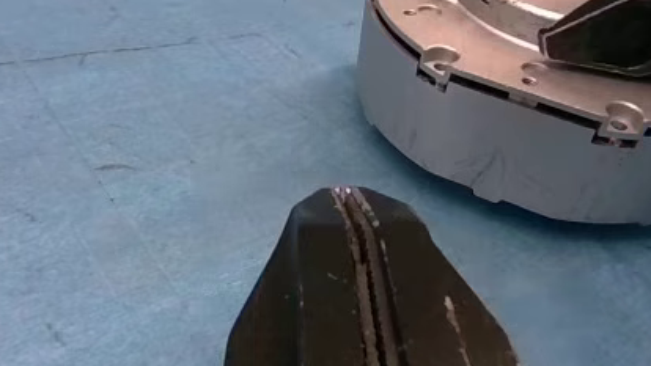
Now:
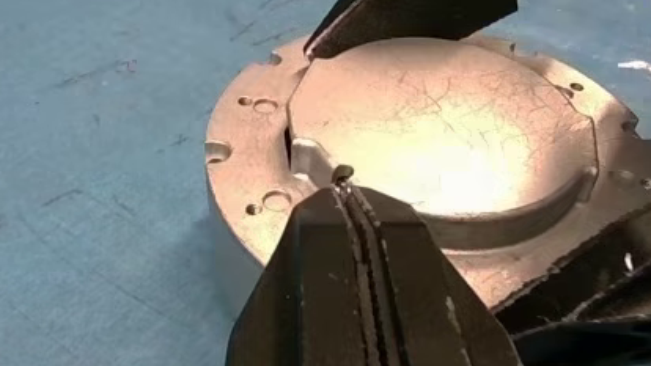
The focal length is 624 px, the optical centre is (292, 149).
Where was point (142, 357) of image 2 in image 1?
[283, 137]
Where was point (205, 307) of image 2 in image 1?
[340, 123]
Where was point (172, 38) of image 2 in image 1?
out of view
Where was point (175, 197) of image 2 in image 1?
[335, 55]
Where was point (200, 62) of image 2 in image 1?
out of view
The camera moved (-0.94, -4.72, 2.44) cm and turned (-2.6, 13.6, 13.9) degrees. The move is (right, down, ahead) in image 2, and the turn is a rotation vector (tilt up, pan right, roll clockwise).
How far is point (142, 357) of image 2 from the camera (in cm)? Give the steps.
Match in image 1: (283, 137)
Lens distortion: small
With the camera's turn undone = (283, 137) rotated by (2.6, -13.6, -13.9) degrees = (127, 129)
Parallax in y = 129 - 357 = -228 px
Pixels from centre = 129 - 149 = -20 px
Depth = (focal length * move down - pixels from centre * move ahead) / parallax = (624 * (-4.72) - (-20) * 2.44) / (-228) = (-2945.28 - (-48.8)) / (-228) = -2896.48 / (-228) = 12.7 cm
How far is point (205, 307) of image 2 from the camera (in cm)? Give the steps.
Match in image 1: (340, 123)
Lens distortion: small
With the camera's turn undone = (340, 123) rotated by (2.6, -13.6, -13.9) degrees = (181, 101)
Parallax in y = 101 - 307 = -206 px
Pixels from centre = 101 - 149 = -48 px
Depth = (focal length * move down - pixels from centre * move ahead) / parallax = (624 * (-4.72) - (-48) * 2.44) / (-206) = (-2945.28 - (-117.12)) / (-206) = -2828.16 / (-206) = 13.7 cm
